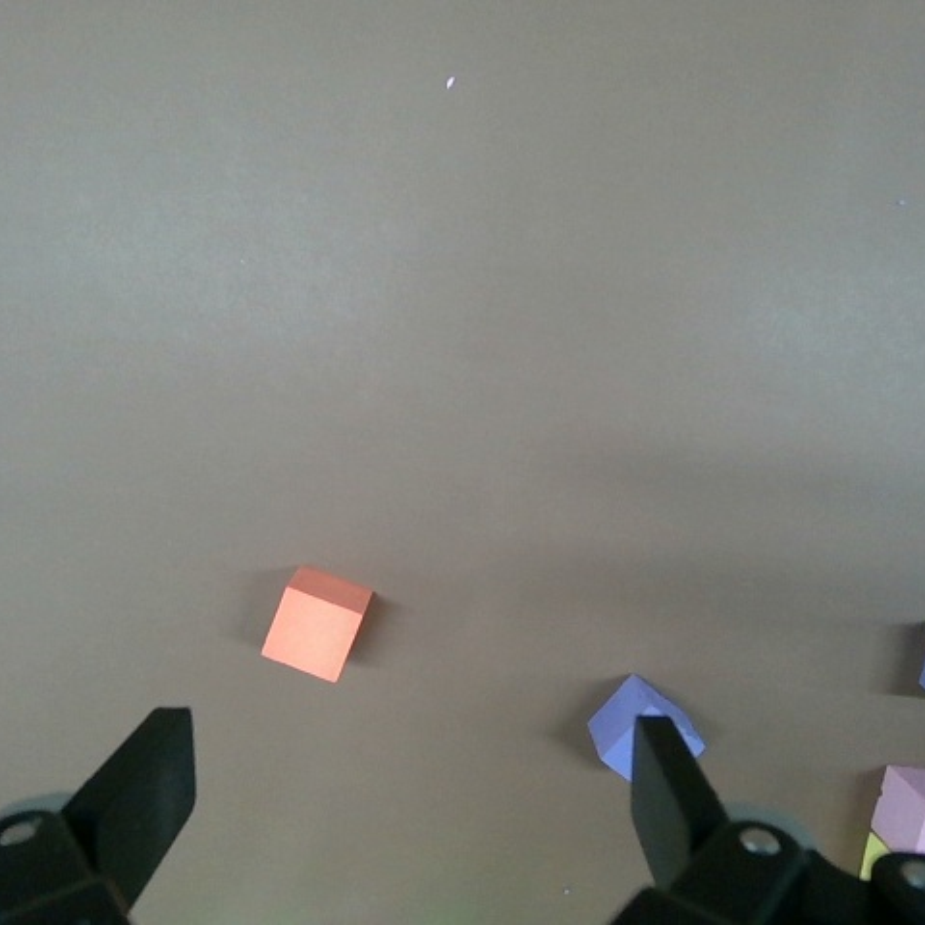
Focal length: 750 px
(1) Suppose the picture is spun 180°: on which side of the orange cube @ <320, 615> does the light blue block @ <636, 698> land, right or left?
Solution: left
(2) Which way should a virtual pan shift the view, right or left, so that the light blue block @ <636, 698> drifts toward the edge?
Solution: left
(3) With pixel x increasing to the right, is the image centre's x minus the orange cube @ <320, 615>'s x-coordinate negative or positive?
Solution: positive
